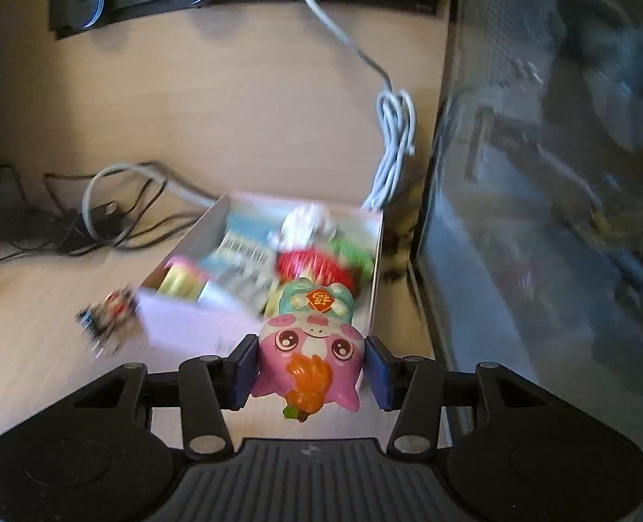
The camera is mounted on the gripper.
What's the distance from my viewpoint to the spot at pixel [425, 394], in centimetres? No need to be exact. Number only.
8
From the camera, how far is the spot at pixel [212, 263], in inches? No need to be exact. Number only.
13
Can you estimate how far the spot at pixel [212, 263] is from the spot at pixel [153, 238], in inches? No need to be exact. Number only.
6
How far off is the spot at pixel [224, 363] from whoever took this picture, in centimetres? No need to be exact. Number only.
10
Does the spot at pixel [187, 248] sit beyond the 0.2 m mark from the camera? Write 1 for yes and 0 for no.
1
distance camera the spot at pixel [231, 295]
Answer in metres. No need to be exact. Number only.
0.27
